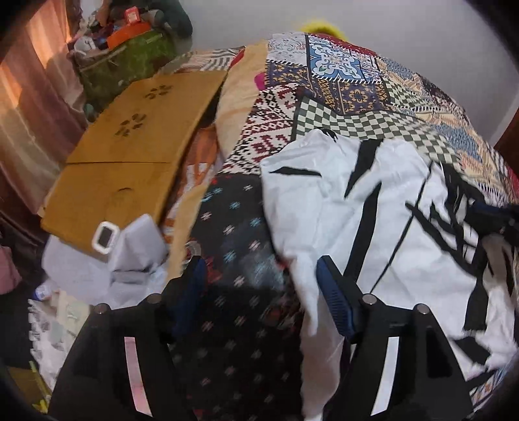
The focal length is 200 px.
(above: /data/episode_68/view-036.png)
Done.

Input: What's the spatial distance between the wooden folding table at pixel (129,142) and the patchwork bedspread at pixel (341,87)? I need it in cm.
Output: ~44.6 cm
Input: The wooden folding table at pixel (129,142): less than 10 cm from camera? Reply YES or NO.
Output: NO
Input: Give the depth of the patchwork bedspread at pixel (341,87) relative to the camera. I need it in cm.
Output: ~34.8 cm
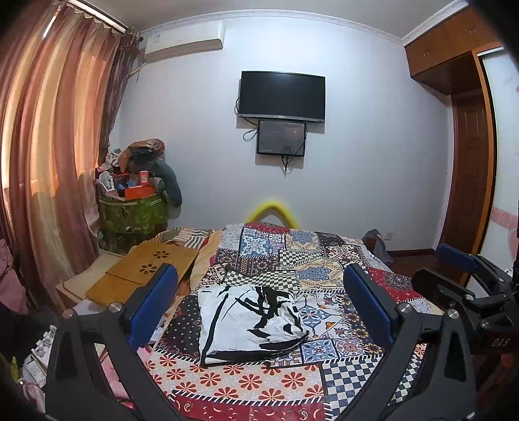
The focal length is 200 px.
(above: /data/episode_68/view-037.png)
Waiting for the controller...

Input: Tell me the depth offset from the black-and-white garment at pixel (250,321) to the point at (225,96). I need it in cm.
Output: ~113.8 cm
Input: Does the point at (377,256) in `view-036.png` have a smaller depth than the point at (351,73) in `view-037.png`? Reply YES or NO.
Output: YES
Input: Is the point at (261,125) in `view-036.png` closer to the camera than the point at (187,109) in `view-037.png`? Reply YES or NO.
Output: YES
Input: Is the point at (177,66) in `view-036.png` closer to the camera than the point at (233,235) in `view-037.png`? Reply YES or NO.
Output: YES
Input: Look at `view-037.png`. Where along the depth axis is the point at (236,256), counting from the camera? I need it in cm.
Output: ~84.3 cm
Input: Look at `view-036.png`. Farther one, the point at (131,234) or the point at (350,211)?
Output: the point at (131,234)
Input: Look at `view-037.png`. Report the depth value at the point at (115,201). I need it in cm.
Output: ~131.6 cm
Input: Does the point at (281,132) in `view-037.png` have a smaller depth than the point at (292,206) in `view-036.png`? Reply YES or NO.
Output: NO
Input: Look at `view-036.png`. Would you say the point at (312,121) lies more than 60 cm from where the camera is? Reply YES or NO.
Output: NO
